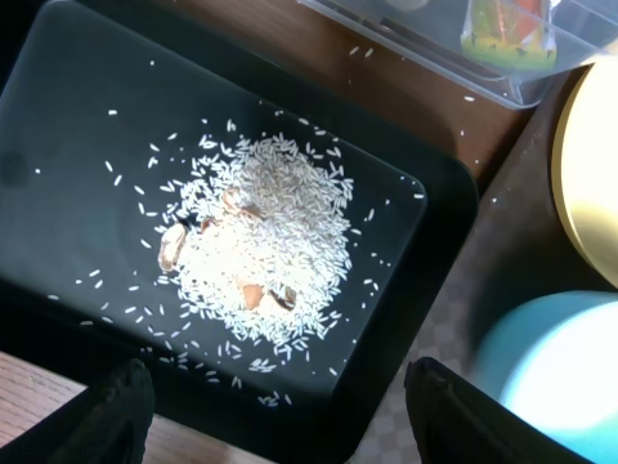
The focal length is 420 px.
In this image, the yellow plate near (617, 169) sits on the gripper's right.
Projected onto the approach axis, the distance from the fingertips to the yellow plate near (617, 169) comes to 185 mm.
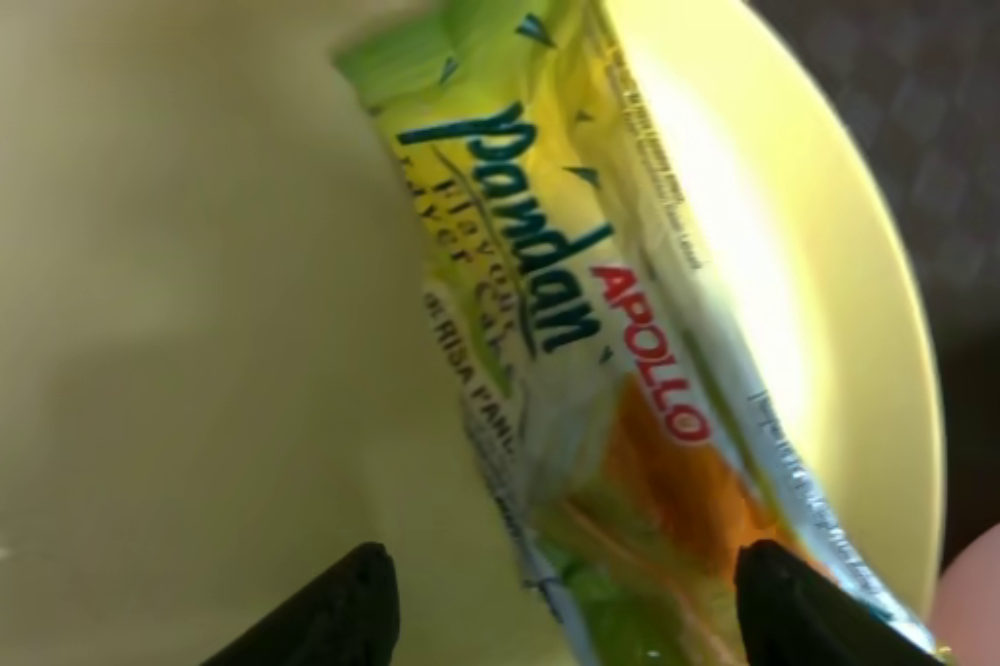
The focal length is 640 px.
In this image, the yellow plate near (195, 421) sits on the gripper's left.
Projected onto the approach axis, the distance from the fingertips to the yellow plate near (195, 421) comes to 12 mm.
